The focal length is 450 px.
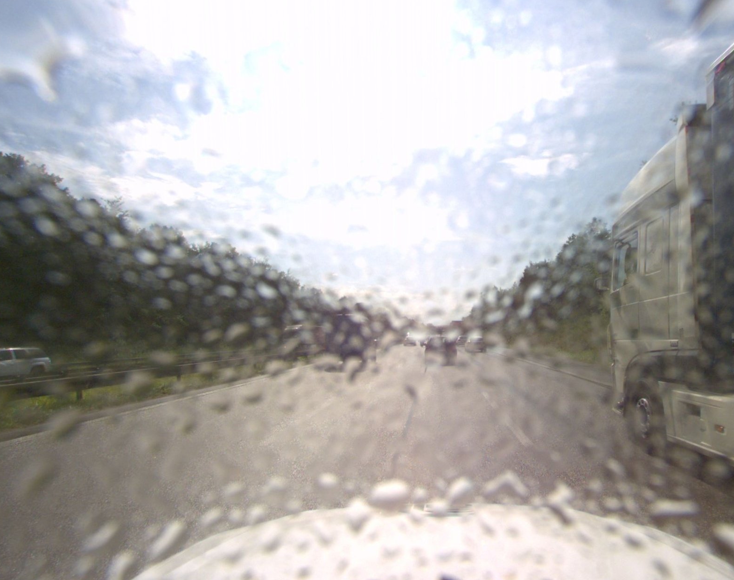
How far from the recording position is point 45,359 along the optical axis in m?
25.6

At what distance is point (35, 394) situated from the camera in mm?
9677

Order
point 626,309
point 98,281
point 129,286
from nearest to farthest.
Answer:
1. point 626,309
2. point 98,281
3. point 129,286

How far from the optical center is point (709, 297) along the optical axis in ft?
12.8

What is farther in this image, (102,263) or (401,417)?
(102,263)

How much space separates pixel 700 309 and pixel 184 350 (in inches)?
2427

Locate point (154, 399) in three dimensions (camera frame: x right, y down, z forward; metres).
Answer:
(-5.22, 2.79, 12.10)

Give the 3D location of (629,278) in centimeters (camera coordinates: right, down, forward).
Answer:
(372, -17, 593)

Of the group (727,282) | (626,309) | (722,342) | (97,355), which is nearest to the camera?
(722,342)

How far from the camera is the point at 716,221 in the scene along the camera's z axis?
4122 mm

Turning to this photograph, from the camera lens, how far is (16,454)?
21.3ft

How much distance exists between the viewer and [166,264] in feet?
228

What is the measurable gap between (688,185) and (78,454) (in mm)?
8207

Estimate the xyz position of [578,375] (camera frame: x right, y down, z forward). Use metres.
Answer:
(7.71, 3.03, 15.20)

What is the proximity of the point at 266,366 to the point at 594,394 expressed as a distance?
15619 mm

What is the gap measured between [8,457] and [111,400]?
16.2 ft

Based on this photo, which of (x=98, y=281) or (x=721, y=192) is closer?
(x=721, y=192)

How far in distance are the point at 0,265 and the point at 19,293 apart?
11.8ft

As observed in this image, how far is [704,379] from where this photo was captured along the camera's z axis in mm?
3944

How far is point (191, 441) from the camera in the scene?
7045 millimetres

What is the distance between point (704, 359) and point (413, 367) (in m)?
17.3

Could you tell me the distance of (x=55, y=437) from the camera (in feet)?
25.5
